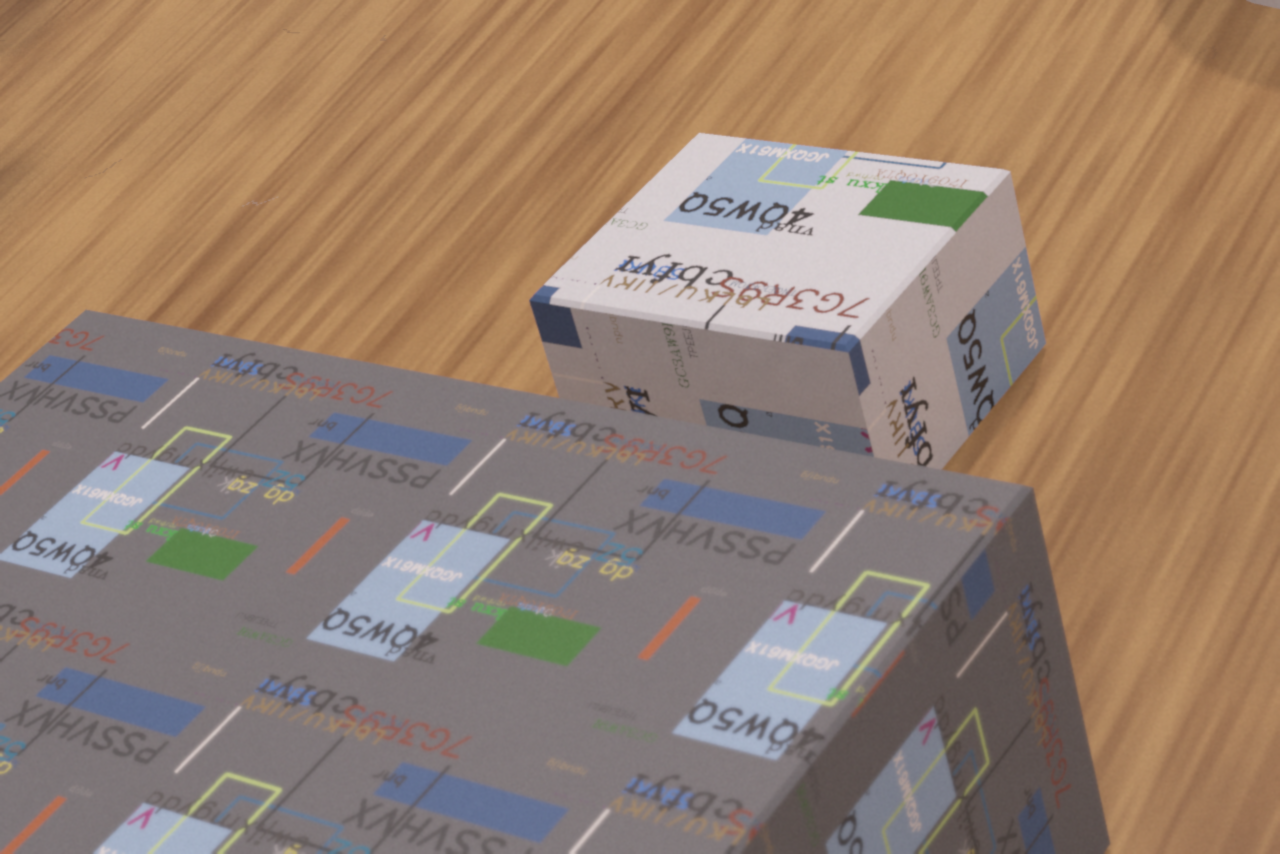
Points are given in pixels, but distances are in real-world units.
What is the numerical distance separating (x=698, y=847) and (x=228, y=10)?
0.408m

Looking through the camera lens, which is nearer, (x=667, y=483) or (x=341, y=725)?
(x=341, y=725)

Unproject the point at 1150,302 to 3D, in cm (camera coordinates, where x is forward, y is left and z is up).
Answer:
(53.7, -8.6, 2.1)

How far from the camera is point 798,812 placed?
364 mm

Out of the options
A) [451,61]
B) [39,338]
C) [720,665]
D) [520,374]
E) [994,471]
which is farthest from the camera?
[451,61]

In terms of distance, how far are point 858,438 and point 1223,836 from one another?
0.313 ft

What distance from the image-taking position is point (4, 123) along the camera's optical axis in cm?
70.5

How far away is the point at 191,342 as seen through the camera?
1.566ft

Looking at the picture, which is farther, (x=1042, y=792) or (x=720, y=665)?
(x=1042, y=792)

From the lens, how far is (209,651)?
411 mm

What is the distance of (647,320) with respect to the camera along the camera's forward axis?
504 millimetres

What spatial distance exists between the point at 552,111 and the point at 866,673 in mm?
291

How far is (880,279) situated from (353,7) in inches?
9.75

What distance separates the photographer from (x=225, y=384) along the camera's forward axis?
0.465 metres

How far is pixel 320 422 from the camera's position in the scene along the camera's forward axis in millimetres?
450

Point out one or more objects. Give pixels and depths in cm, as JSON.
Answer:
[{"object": "box", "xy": [802, 299], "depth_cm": 49.6}]

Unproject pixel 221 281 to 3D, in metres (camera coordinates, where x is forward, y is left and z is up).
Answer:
(0.622, 0.082, 0.029)

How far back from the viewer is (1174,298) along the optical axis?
53.6 cm
